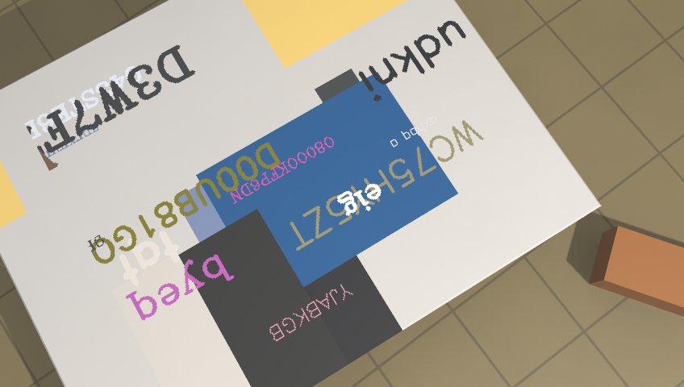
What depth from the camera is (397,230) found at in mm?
245

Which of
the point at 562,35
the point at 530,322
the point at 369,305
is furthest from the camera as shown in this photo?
the point at 562,35

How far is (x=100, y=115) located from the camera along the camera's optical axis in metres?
0.26

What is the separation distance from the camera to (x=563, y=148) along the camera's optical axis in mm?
315

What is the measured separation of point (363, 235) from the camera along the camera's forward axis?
0.24 m

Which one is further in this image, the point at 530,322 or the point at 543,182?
the point at 530,322

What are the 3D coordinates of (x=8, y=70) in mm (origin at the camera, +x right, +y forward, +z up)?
(-166, 325, 61)

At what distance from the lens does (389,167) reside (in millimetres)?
251

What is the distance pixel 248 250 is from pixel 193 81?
7.2cm

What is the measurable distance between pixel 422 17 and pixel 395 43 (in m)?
0.02

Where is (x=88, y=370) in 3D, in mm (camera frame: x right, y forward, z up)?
(-91, 234, -64)

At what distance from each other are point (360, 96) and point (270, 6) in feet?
0.18

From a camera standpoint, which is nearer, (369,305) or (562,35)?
(369,305)

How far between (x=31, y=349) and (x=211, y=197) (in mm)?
123

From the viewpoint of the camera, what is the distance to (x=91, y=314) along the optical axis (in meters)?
0.24

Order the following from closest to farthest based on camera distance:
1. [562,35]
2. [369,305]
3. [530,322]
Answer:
[369,305] → [530,322] → [562,35]

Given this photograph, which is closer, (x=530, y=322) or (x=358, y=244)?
(x=358, y=244)

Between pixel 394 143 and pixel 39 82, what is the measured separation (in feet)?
0.47

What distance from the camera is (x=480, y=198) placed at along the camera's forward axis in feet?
0.81

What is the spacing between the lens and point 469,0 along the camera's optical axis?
333 millimetres

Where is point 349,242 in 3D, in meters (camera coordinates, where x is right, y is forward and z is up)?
(0.003, 0.244, -0.018)

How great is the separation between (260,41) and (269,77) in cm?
1.6

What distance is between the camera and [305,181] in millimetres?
250
